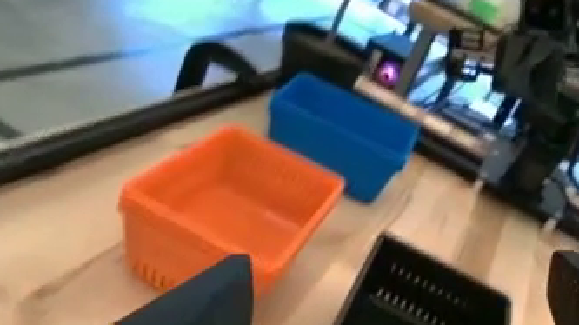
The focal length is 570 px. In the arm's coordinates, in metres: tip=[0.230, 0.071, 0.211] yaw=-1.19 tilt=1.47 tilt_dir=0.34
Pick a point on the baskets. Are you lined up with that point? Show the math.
Baskets: at (400, 280)
Going straight down, the gripper lands: below the picture
Gap right in the picture ≈ 0.105 m
Gap up in the picture ≈ 0.275 m
Picture right, in the arm's axes = (cos(yaw), sin(yaw)) = (cos(-1.19), sin(-1.19)) = (0.372, -0.928)
Picture up, in the arm's axes = (-sin(yaw), cos(yaw)) = (0.928, 0.372)
Move = gap right × picture right + gap up × picture up = 0.105 × (0.372, -0.928) + 0.275 × (0.928, 0.372) = (0.294, 0.005) m
Goal = tip + move = (0.230, 0.071) + (0.294, 0.005) = (0.524, 0.076) m
Distance to move = √(0.294² + 0.005²) = 0.294 m
Lined up (within 0.02 m)? 0.294 ≥ 0.02, so no
